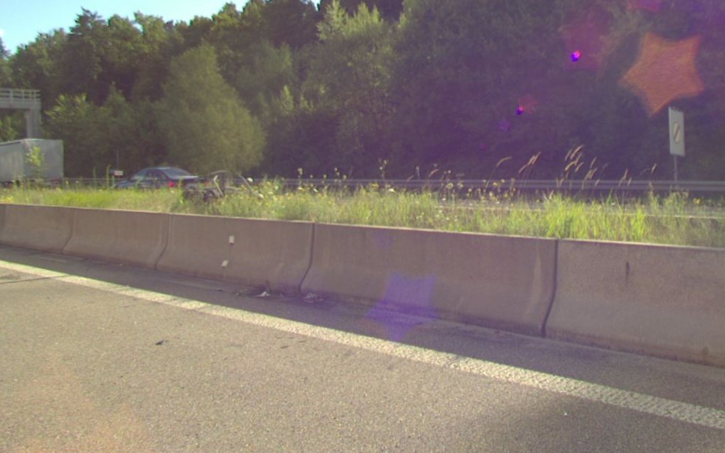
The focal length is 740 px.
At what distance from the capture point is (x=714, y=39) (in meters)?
26.6

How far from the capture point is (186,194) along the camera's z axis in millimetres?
12914

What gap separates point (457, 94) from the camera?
33.2 metres

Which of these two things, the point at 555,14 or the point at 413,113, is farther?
the point at 413,113

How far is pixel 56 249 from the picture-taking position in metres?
14.5

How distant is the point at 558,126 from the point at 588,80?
7.92ft

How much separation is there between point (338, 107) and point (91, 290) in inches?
1294

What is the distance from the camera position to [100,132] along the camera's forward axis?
2649 inches

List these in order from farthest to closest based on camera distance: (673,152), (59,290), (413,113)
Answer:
1. (413,113)
2. (673,152)
3. (59,290)

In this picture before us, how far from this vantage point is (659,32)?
25.7 meters

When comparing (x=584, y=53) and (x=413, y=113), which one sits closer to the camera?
(x=584, y=53)

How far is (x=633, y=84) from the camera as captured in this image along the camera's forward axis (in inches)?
1193

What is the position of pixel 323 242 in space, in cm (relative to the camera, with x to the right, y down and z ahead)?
(-43, 18, 895)

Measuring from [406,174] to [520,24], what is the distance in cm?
1073

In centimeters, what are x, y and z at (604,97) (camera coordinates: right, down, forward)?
(996, -514, 2939)

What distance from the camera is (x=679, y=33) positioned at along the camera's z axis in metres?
25.9

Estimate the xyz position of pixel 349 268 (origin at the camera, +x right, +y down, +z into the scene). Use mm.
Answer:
(-136, 458, 8625)

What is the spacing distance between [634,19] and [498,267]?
862 inches

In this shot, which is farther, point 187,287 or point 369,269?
point 187,287

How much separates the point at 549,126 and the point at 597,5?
212 inches

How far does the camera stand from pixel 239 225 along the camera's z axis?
33.7 feet

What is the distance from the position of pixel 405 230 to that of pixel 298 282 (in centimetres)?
178

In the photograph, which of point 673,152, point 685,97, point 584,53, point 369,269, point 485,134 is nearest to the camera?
point 369,269
